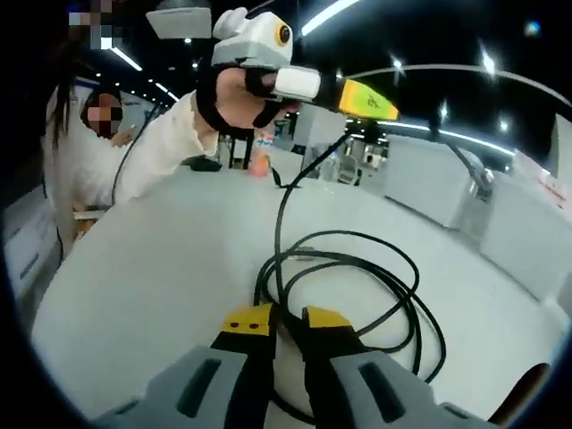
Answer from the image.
closer to viewer pixel x=193, y=239 vs pixel x=316, y=232: Pixel x=193, y=239.
pixel x=189, y=153 depth (from camera): 0.201 metres.
pixel x=271, y=102 range from camera: 0.151 metres.
closest between pixel x=412, y=157 and pixel x=316, y=120: Pixel x=412, y=157.
distance from pixel x=189, y=153 to pixel x=316, y=232: 0.205 metres.
pixel x=154, y=306 distance from viewpoint: 0.095 metres.
